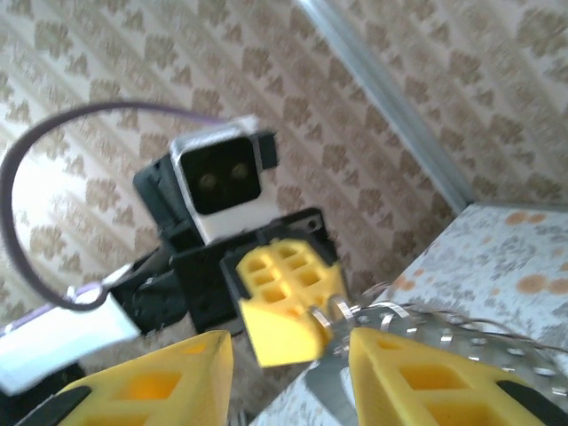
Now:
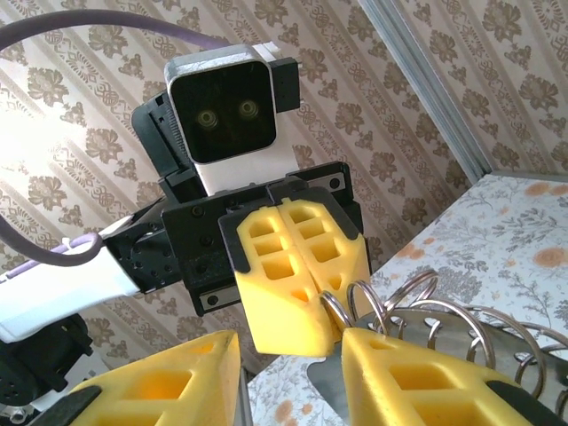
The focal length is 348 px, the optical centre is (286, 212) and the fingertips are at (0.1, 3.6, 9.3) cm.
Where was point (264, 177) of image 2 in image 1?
[253, 225]
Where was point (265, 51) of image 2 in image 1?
[250, 124]
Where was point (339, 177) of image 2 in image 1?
[316, 218]
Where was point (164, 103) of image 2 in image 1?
[162, 167]
